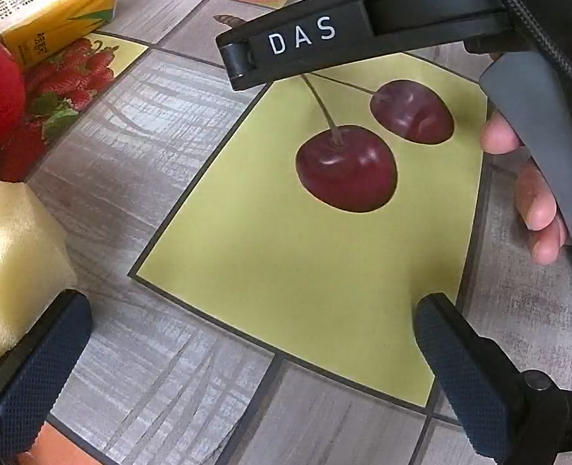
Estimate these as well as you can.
Question: Could you tell me how far apart the spot at x=130, y=164 and the spot at x=383, y=260 really are? In cm, please. Answer in a sentence.
Answer: distance from the spot at x=130, y=164 to the spot at x=383, y=260 is roughly 9.9 cm

Question: From where this photo was taken, how far away is the spot at x=171, y=101? In cm, please. Answer in a sentence.
Answer: Seen from the camera, the spot at x=171, y=101 lies at a depth of 15.4 cm.

Question: please estimate depth for the spot at x=108, y=112
In cm, please. Answer in a sentence.
Answer: The z-distance from the camera to the spot at x=108, y=112 is 14.9 cm.

